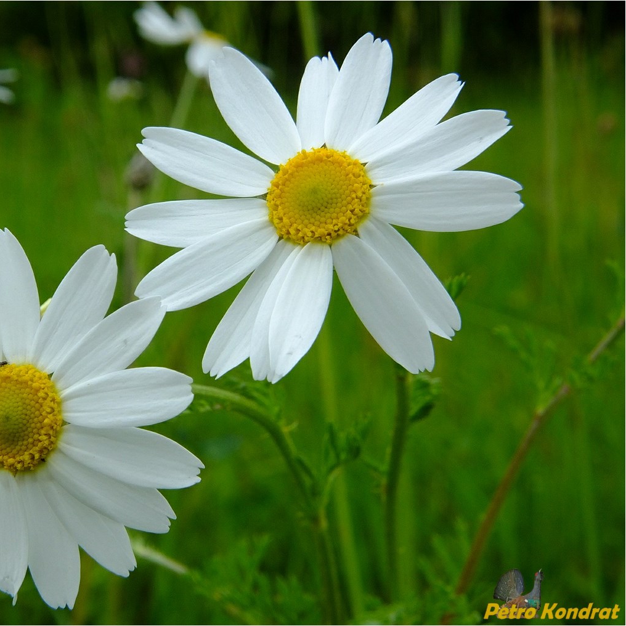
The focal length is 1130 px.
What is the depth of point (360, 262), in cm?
10.5
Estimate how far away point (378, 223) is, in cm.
10.6
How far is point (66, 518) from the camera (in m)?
0.107
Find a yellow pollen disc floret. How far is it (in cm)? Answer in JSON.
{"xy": [15, 416], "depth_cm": 10.5}
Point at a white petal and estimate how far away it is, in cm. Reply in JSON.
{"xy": [447, 200], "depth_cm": 10.1}
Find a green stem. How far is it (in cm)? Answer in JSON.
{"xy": [395, 474], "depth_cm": 11.9}
